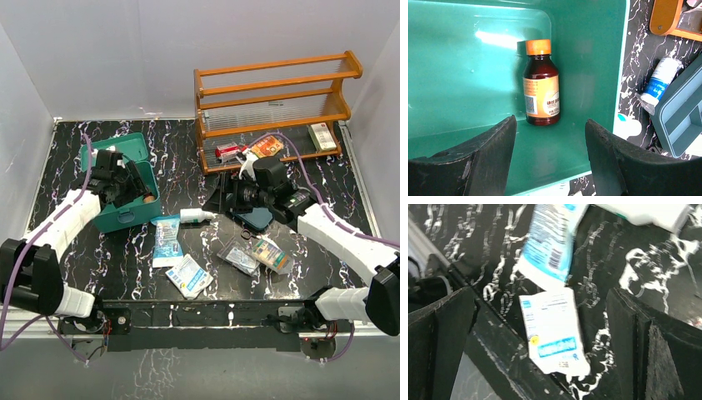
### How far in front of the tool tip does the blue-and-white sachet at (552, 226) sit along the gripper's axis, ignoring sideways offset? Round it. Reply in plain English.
Approx. 17 cm.

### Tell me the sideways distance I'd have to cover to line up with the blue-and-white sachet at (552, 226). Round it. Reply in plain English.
My estimate is 1 cm right.

